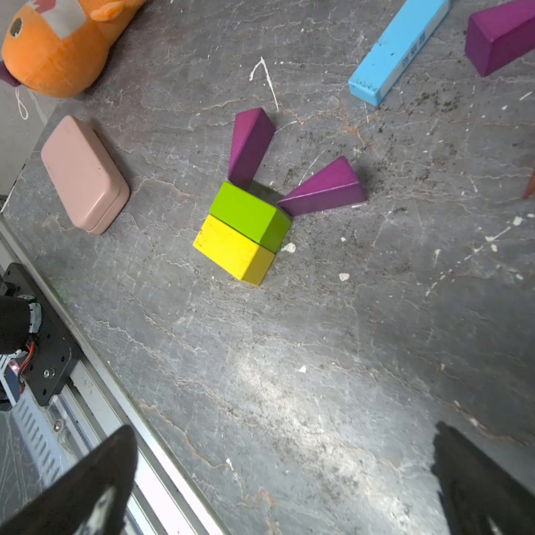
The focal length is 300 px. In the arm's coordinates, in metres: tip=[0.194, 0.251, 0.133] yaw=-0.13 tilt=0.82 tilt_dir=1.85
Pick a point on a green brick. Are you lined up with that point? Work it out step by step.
Green brick: at (248, 214)
Where the gripper would land, going straight down: (365, 395)
Gap right in the image ~ -0.078 m
Gap up in the image ~ 0.125 m
Image right, in the arm's axes = (cos(yaw), sin(yaw)) = (cos(-0.13), sin(-0.13)) = (0.992, -0.130)
Image up, in the arm's axes = (-sin(yaw), cos(yaw)) = (0.130, 0.992)
Move = gap right * image right + gap up * image up = -0.078 * (0.992, -0.130) + 0.125 * (0.130, 0.992) = (-0.061, 0.134) m
Target = tip + move = (0.194, 0.251) + (-0.061, 0.134) = (0.133, 0.385) m
Distance to move = sqrt((-0.061)**2 + 0.134**2) = 0.147 m
Lined up (within 0.02 m)? 0.147 >= 0.02, so no
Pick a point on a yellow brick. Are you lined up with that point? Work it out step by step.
Yellow brick: at (245, 259)
Where the gripper would land, going straight down: (365, 395)
Gap right in the image ~ -0.079 m
Gap up in the image ~ 0.090 m
Image right, in the arm's axes = (cos(yaw), sin(yaw)) = (cos(-0.13), sin(-0.13)) = (0.992, -0.130)
Image up, in the arm's axes = (-sin(yaw), cos(yaw)) = (0.130, 0.992)
Move = gap right * image right + gap up * image up = -0.079 * (0.992, -0.130) + 0.090 * (0.130, 0.992) = (-0.067, 0.100) m
Target = tip + move = (0.194, 0.251) + (-0.067, 0.100) = (0.127, 0.351) m
Distance to move = sqrt((-0.067)**2 + 0.100**2) = 0.120 m
Lined up (within 0.02 m)? 0.120 >= 0.02, so no
